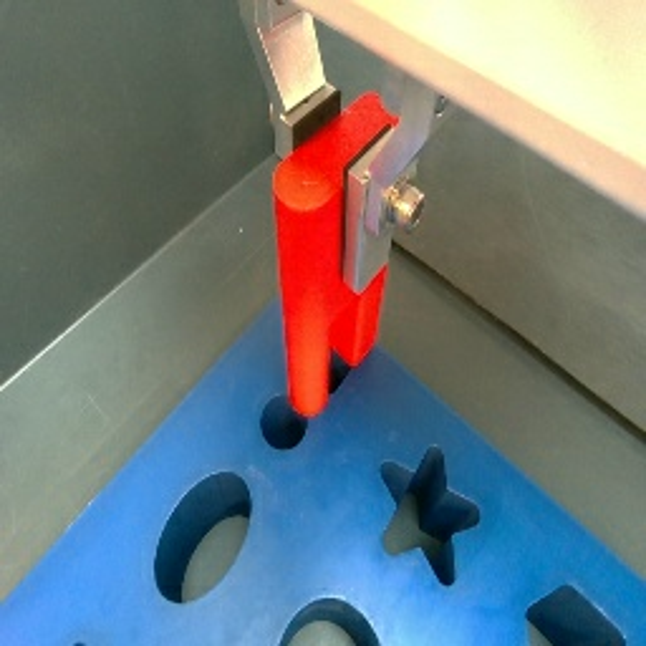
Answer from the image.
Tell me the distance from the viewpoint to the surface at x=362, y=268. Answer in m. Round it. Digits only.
0.14
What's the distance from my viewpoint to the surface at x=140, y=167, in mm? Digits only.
278
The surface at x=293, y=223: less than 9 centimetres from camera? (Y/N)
N
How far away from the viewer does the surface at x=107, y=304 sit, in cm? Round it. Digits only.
28
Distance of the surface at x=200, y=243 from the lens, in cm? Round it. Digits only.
31
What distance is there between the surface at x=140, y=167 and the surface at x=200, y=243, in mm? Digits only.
60
